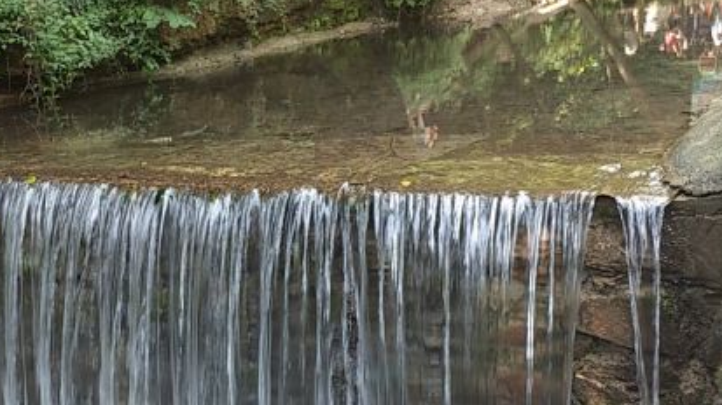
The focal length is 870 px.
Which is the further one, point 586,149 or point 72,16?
point 72,16

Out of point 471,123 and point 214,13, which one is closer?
point 471,123

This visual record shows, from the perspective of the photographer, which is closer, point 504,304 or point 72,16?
point 504,304

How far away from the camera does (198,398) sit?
5421 millimetres

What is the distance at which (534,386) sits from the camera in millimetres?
4707

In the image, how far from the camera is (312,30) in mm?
15125

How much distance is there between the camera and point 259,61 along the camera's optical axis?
12696mm

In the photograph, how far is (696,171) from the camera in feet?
15.2

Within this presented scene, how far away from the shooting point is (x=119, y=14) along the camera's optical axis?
10520mm

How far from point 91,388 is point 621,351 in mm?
3356

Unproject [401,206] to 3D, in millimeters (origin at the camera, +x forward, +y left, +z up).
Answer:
(4907, -221, -25)

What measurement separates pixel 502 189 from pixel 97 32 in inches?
261

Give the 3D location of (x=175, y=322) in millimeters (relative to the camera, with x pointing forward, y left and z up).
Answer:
(5406, 1172, -758)

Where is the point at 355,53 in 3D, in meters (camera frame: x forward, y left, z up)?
(13.40, 0.09, 2.29)

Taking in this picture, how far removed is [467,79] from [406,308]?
18.7 ft

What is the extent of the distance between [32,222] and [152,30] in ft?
19.0

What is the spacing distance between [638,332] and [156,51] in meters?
8.09

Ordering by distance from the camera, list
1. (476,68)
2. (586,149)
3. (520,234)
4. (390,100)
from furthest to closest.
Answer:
(476,68) > (390,100) > (586,149) > (520,234)

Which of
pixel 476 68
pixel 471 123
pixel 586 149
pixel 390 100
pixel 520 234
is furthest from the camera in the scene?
pixel 476 68

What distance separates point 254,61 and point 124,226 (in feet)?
24.8

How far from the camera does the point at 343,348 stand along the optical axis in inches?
201

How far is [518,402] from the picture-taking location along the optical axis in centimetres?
475

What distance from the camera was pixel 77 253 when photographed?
5584mm
